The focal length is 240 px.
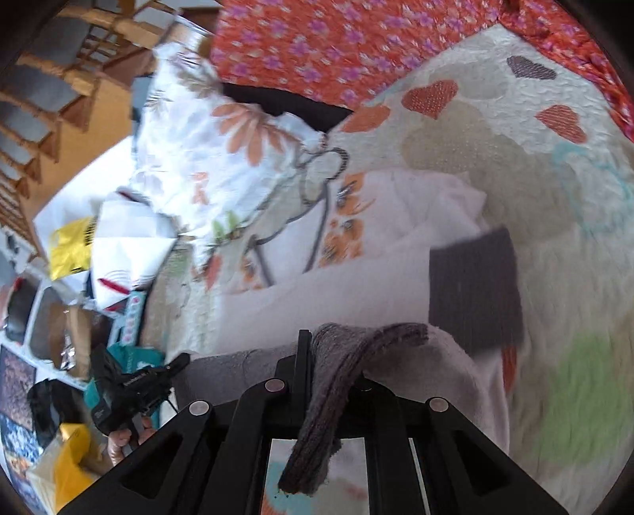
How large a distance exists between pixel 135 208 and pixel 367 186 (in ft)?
2.674

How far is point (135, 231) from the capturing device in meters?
0.658

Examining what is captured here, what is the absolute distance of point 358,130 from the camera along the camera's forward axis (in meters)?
0.322

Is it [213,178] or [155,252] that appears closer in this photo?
[213,178]

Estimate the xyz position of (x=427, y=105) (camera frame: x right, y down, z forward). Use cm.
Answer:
(14.6, -21.4, 23.5)

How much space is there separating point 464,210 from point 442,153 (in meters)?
0.080

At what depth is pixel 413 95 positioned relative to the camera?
26.0cm

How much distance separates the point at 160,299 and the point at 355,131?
0.768 meters

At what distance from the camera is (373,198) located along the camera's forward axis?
0.808ft

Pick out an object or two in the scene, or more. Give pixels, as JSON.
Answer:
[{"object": "grey ribbed band", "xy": [337, 380]}]

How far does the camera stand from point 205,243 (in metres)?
0.544

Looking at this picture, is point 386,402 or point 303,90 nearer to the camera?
point 386,402

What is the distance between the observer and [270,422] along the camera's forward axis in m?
0.066

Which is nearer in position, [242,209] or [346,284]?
[346,284]

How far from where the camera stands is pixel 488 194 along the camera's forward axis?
0.536ft

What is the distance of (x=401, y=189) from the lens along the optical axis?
0.743ft

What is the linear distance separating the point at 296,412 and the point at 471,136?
274 mm

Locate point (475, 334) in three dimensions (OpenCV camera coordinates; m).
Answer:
(0.110, 0.043, 0.136)
